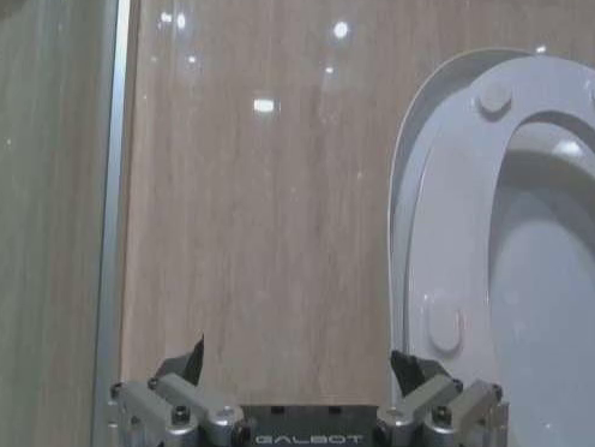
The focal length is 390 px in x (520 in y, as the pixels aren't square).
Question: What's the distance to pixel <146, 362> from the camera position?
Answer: The camera sees pixel <146, 362> at a depth of 56.0 cm.

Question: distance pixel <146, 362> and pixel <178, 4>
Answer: The actual distance between pixel <146, 362> and pixel <178, 4> is close to 44.9 cm.

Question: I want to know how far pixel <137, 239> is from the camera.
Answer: Pixel <137, 239> lies at roughly 58.9 cm from the camera.

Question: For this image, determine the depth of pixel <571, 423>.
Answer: Pixel <571, 423> appears at a camera distance of 42.7 cm.

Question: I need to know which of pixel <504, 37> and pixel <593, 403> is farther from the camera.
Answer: Of the two, pixel <504, 37> and pixel <593, 403>, the farther is pixel <504, 37>.

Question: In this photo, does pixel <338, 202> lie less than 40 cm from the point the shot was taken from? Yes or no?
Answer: no

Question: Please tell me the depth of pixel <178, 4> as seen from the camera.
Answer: Pixel <178, 4> has a depth from the camera of 66.8 cm.

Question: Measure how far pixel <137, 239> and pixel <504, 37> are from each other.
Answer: The vector from pixel <137, 239> to pixel <504, 37> has a length of 67.2 cm.

